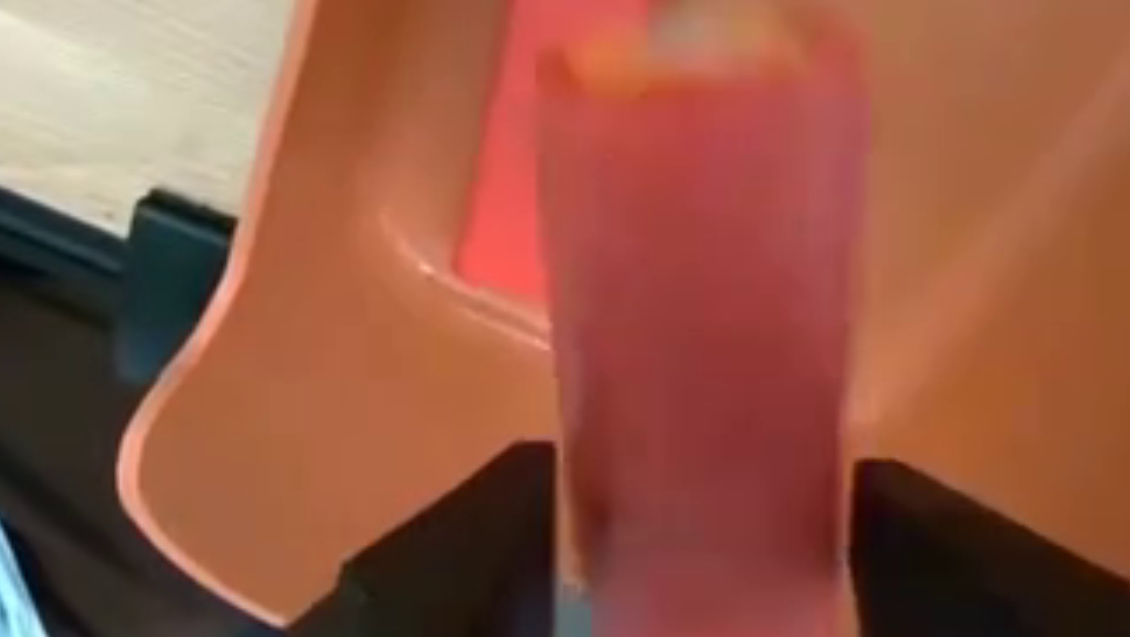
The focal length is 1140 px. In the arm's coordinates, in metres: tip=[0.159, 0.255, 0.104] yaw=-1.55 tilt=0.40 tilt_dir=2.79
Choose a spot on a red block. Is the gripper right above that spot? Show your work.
Red block: at (694, 351)
Spot straight below the gripper: (706, 481)
Error right in the picture ≈ -0.003 m
Error up in the picture ≈ 0.020 m
Picture right, in the arm's axes = (cos(yaw), sin(yaw)) = (cos(-1.55), sin(-1.55)) = (0.021, -1.000)
Picture up, in the arm's axes = (-sin(yaw), cos(yaw)) = (1.000, 0.021)
Move = error right × picture right + error up × picture up = -0.003 × (0.021, -1.000) + 0.020 × (1.000, 0.021) = (0.020, 0.003) m
Goal = tip + move = (0.159, 0.255) + (0.020, 0.003) = (0.179, 0.258) m
Length of the move = √(0.020² + 0.003²) = 0.02022 m
Lined up (within 0.02 m)? 0.02022 ≥ 0.02, so no
